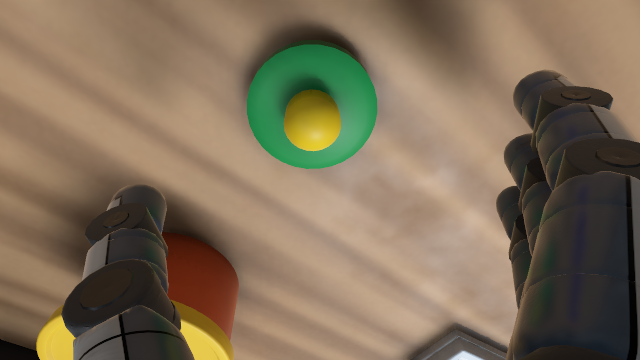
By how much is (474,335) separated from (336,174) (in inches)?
7.87

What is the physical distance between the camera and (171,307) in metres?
0.097

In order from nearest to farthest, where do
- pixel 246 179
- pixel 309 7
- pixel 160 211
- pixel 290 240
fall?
pixel 160 211 < pixel 309 7 < pixel 246 179 < pixel 290 240

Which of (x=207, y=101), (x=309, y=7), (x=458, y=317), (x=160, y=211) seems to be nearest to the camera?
(x=160, y=211)

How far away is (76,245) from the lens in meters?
0.229

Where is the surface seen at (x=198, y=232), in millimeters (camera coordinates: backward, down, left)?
(-226, 34, 79)

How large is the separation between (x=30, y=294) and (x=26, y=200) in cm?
9.1

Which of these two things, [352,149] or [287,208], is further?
[287,208]

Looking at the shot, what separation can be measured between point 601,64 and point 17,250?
361 millimetres

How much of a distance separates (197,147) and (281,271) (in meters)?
0.107

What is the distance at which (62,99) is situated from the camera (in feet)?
0.580

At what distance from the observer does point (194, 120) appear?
7.26 inches

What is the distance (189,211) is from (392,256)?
138mm

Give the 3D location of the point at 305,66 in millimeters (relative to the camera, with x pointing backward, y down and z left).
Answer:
(-155, -50, 6)

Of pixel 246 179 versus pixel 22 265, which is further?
pixel 22 265

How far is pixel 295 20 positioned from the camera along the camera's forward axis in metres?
0.159

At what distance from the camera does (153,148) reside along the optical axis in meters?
0.193

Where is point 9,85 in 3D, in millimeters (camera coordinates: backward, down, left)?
(-172, -47, 154)

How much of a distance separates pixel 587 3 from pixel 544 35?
0.066 ft

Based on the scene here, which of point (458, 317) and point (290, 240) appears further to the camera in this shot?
point (458, 317)

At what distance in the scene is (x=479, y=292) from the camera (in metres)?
0.263

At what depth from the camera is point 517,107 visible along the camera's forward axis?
115mm

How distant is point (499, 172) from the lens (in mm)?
206
